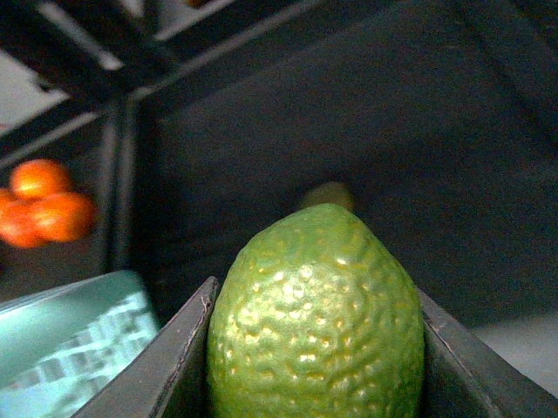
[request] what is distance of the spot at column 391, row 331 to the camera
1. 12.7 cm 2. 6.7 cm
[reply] 2
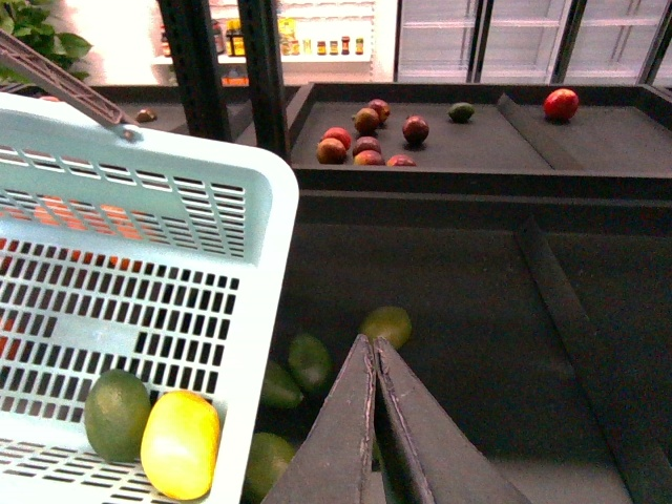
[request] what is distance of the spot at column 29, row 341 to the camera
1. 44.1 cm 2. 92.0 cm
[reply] 1
